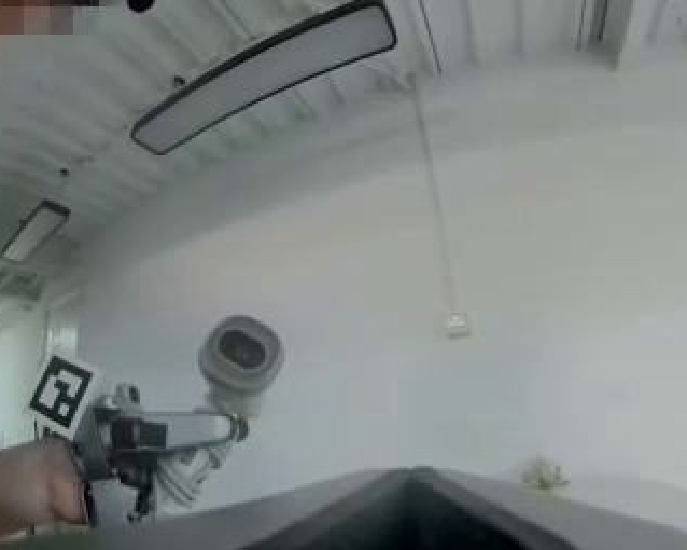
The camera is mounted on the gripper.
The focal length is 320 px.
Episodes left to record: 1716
Q: I want the one farther from the camera, pixel x=580, y=473 or pixel x=147, y=136.
A: pixel x=147, y=136
Q: How far away from the viewer does pixel x=113, y=298 sit? Answer in centimetres. Round it. Leave out the unit.
A: 225
Q: Judge whether the point at x=237, y=359 lies more than 60 centimeters away from the camera.
A: No.
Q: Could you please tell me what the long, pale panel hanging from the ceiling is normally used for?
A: It is a light fixture, normally used to light up a room.
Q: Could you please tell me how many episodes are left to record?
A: There are 1716 episodes left to record.
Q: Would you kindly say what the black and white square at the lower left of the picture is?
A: It is a printed square marker with a black and white pattern, like a fiducial tag.
Q: What distance separates pixel x=408, y=210 from the camera? Answer in centimetres. Round it. Leave out the unit.
A: 137
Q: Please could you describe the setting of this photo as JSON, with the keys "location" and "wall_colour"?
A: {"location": "indoors", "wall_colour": "white"}
